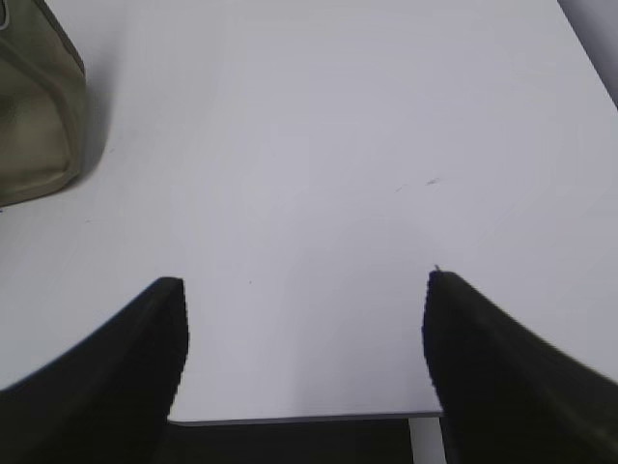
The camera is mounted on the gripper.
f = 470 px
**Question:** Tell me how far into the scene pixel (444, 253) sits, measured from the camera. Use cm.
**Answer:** approx. 30 centimetres

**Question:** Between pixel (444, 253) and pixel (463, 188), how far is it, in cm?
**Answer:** approx. 5 centimetres

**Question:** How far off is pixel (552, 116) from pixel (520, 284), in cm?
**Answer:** approx. 14 centimetres

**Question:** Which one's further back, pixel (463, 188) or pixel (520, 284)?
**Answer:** pixel (463, 188)

